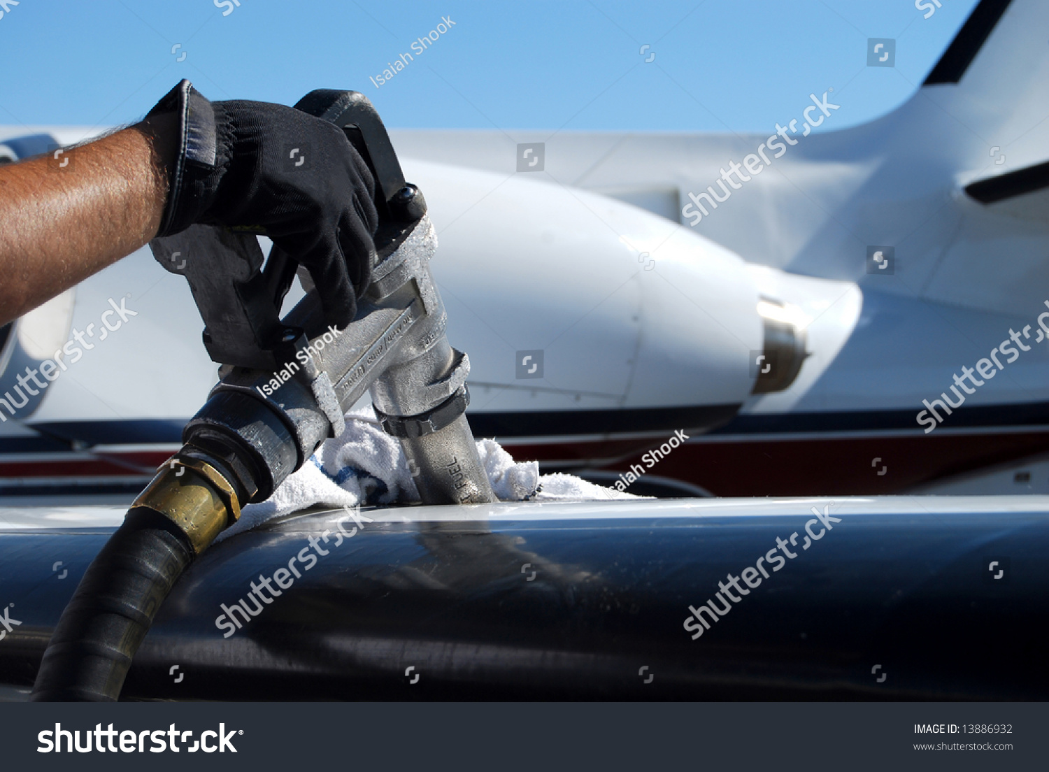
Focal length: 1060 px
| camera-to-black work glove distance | 66.0 centimeters |
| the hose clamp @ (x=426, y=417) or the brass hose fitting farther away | the hose clamp |
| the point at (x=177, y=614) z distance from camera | 67.0 centimeters |
